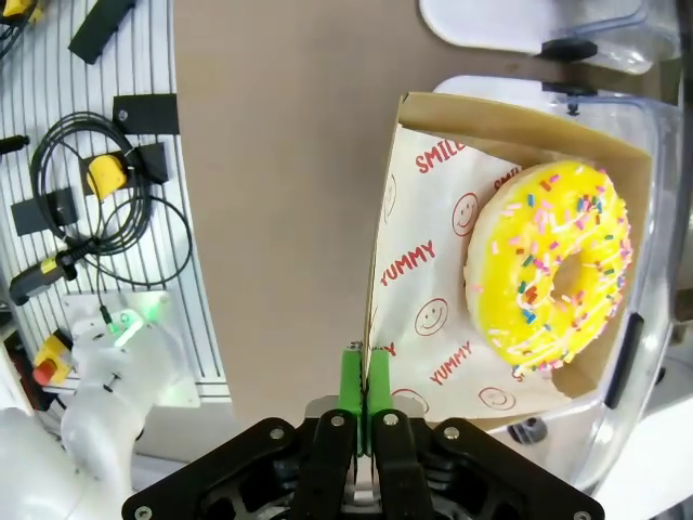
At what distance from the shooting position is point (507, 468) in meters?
0.085

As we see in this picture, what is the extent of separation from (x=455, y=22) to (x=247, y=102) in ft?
0.737

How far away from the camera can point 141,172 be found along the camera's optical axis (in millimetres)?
499

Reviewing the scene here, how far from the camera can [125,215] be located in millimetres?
535

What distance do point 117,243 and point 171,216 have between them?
106 mm

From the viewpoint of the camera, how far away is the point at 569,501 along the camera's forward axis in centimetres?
6.9

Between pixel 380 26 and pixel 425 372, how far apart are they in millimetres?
338

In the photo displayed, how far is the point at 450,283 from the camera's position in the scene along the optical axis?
0.517 feet

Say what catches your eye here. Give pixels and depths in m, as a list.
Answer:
- brown paper tray (433,281): 0.156 m
- yellow sprinkled donut (549,269): 0.139 m

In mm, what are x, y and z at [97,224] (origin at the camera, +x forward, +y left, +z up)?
(515, 382, 67)

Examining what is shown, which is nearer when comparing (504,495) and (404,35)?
(504,495)

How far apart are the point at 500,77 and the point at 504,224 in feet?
1.025

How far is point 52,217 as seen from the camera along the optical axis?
0.512 meters

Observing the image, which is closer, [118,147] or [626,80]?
[626,80]

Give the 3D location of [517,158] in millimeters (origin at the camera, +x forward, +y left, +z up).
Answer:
(151, -72, 46)

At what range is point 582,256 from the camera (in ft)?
0.478

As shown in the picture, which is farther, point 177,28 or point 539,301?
point 177,28

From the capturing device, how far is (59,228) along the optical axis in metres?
0.524
